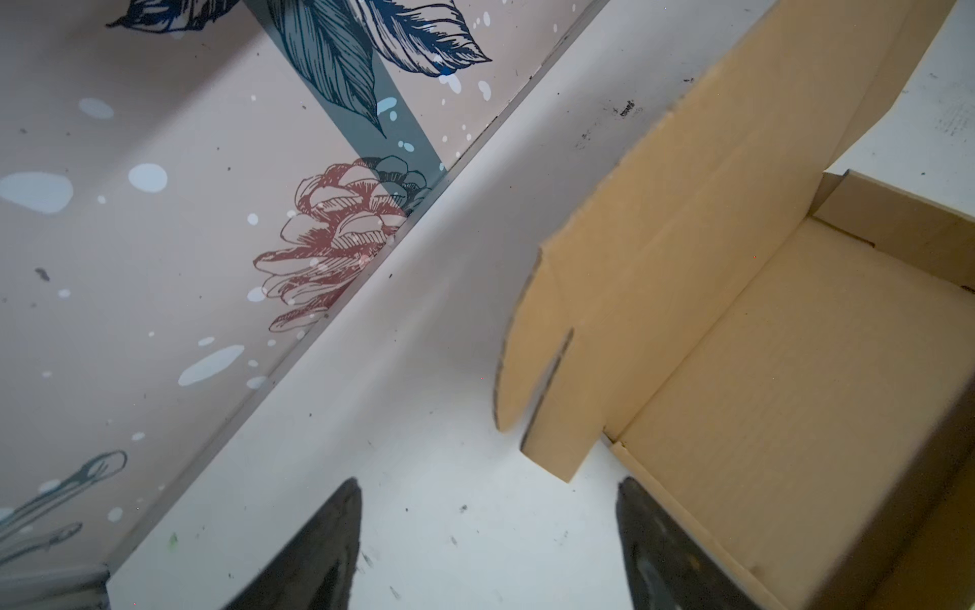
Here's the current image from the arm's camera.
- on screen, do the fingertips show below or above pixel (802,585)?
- above
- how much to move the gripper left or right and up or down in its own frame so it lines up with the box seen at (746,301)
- right: 23.2 cm / down: 5.2 cm
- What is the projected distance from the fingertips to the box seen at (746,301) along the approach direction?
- 20.8 cm
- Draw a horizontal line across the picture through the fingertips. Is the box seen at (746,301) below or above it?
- above
